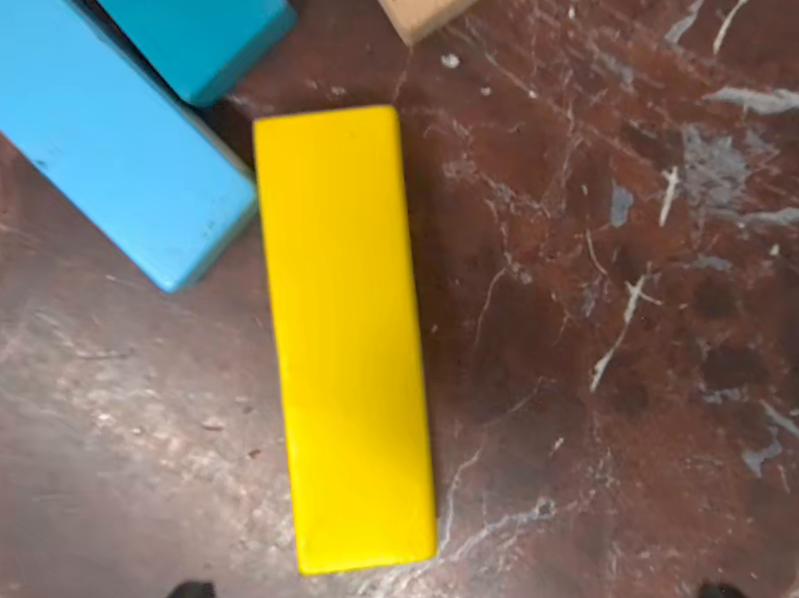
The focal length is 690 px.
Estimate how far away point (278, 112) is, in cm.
15.9
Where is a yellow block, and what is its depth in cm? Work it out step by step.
Location: (326, 157)
Opposite edges: (277, 346), (418, 332)
Size in pixels = √((418 − 277)² + (346 − 332)²) = 142 px
True size ≈ 3.0 cm
Distance = focal length × true size ÷ size in pixels = 690 × 3.0 ÷ 142 = 14.6 cm
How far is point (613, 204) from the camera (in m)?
0.160
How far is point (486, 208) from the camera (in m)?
0.160
